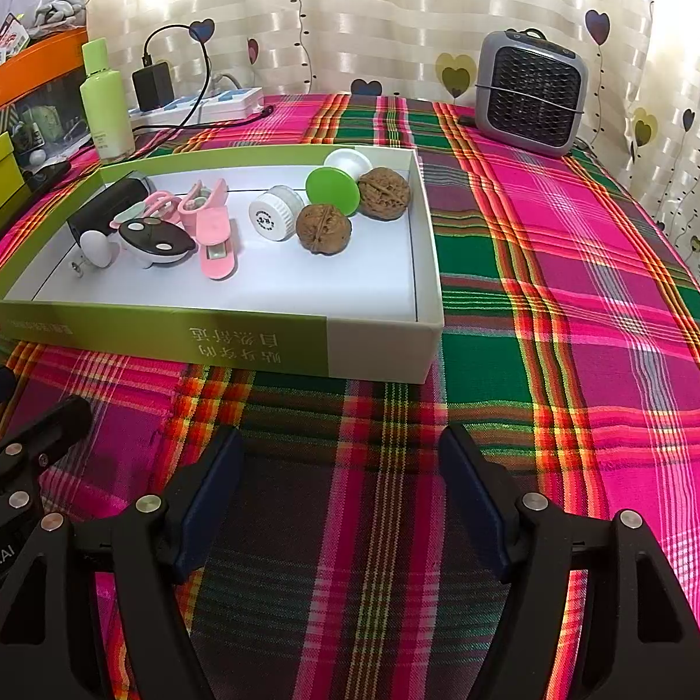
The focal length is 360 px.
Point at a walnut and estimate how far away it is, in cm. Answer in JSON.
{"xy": [322, 227], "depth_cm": 17.1}
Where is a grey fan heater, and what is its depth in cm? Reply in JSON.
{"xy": [531, 86], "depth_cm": 25.0}
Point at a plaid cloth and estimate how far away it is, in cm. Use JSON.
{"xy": [587, 363], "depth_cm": 13.9}
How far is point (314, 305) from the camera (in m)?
0.162
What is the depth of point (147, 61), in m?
0.321
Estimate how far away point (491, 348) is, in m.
0.146
